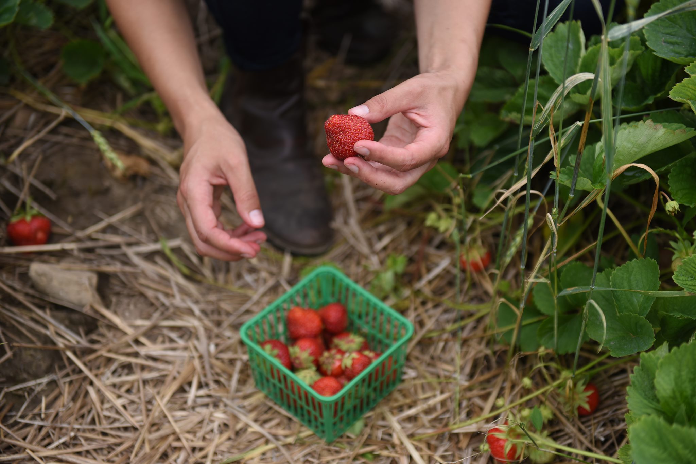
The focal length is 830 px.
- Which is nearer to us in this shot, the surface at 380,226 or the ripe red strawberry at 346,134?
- The ripe red strawberry at 346,134.
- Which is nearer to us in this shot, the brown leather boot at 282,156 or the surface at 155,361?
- The surface at 155,361.
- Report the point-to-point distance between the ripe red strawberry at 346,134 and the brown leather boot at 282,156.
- 32.0cm.
